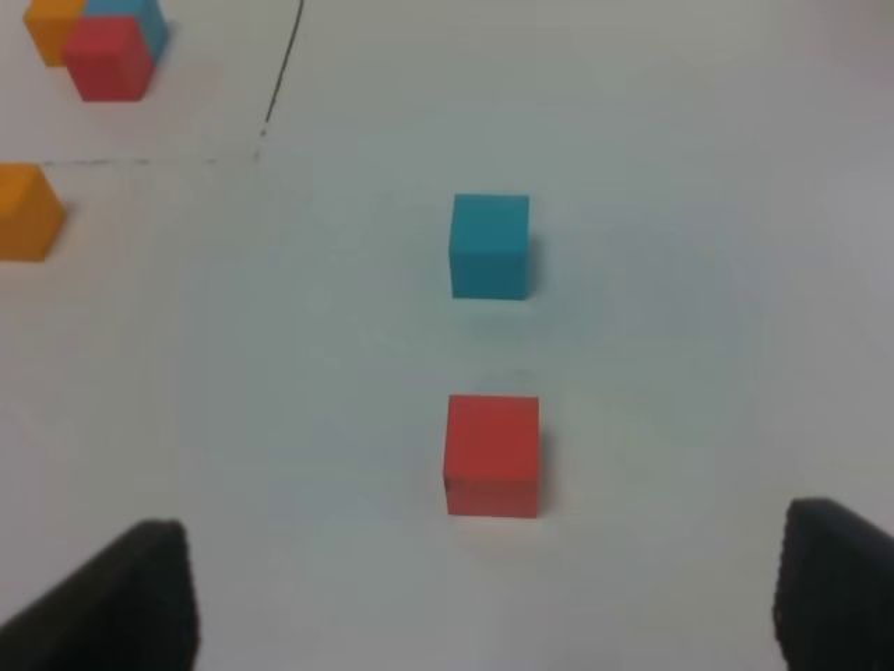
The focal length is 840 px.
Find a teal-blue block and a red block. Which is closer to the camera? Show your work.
Teal-blue block: at (489, 231), depth: about 43.5 cm
Red block: at (492, 453), depth: about 35.7 cm
Depths: 35.7 < 43.5
Answer: red block
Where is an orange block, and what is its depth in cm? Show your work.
Pixel: (32, 213)
Endpoints: (32, 165), (32, 260)
Apparent span = 260 - 165 = 95 px
Actual span: about 5.4 cm
Depth = focal length * actual span / apparent span = 840 * 5.4 / 95 = 47.7 cm
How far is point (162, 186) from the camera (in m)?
0.526
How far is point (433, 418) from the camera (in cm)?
41.1
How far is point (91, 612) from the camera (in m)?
0.093
